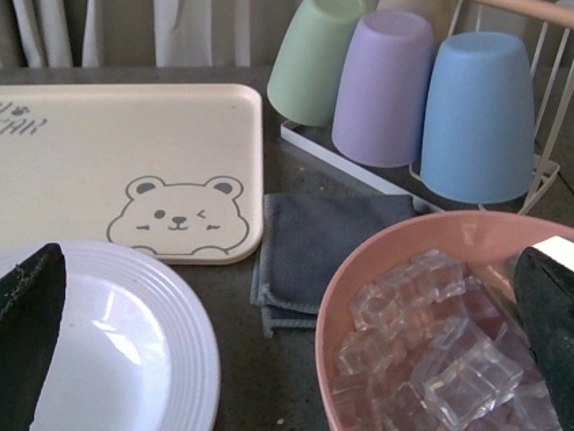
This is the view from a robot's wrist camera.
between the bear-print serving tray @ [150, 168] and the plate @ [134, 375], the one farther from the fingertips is the bear-print serving tray.
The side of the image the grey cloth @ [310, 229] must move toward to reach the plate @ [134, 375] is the left.
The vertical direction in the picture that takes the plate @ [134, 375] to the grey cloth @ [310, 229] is up.
